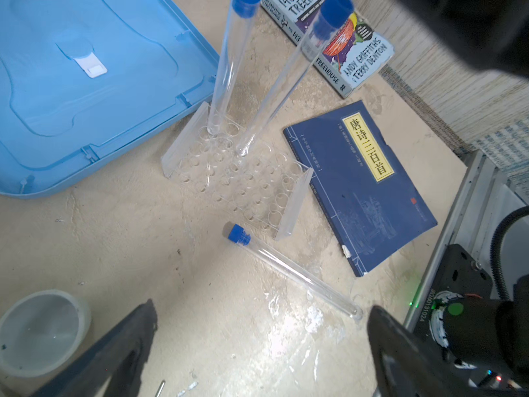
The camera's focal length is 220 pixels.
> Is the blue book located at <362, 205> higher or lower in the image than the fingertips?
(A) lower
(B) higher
(B) higher
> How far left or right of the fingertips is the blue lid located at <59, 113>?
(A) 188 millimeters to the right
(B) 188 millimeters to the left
(B) 188 millimeters to the left
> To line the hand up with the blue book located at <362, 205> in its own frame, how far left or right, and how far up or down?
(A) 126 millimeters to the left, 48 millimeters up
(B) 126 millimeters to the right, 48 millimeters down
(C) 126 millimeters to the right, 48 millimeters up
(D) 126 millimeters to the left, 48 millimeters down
(B) 126 millimeters to the right, 48 millimeters down
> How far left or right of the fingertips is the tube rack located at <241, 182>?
19 millimeters to the left
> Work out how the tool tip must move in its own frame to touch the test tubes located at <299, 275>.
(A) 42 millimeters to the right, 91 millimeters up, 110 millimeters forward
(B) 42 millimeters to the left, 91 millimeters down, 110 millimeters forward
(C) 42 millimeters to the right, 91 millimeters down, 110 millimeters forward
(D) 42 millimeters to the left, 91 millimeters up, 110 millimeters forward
(C) 42 millimeters to the right, 91 millimeters down, 110 millimeters forward
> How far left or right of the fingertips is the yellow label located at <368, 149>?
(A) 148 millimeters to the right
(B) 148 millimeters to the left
(A) 148 millimeters to the right
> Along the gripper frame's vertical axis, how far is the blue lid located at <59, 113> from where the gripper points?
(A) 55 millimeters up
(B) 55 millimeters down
(A) 55 millimeters up
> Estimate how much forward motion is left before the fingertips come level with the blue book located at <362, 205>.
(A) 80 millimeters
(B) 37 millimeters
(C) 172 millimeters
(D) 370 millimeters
(C) 172 millimeters
